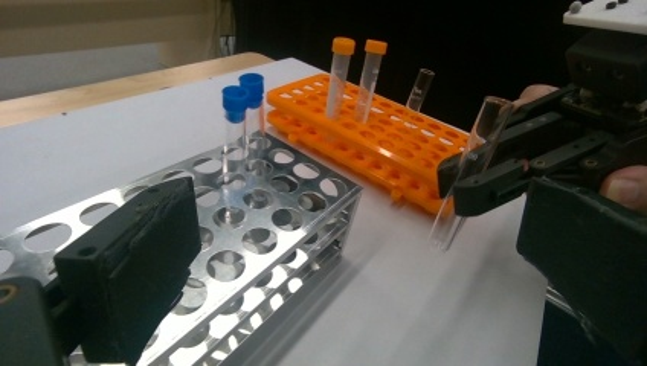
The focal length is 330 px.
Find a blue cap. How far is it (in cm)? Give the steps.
Pixel: (234, 95)
Edge pixels: (235, 86), (235, 122)
Size in the image = 122 - 86 = 36 px
Physical size ≈ 2.3 cm
Depth = focal length · physical size / size in the image = 330 · 2.3 / 36 = 21.1 cm
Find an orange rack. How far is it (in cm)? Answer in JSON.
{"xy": [394, 148], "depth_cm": 33.6}
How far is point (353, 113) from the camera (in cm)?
38.2
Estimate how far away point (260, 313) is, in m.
0.201
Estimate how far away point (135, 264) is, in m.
0.064
